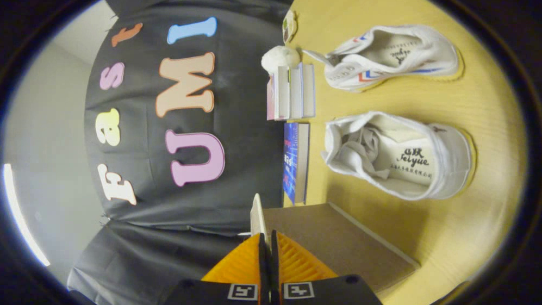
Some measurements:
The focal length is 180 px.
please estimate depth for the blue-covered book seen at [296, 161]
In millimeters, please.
about 503 mm
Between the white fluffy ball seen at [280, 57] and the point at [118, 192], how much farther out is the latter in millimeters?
about 332 mm
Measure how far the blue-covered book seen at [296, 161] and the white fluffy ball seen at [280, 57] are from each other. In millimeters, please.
about 366 mm
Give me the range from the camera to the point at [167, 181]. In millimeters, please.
about 839 mm
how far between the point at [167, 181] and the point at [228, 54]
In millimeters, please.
about 821 mm
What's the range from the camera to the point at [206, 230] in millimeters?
about 899 mm
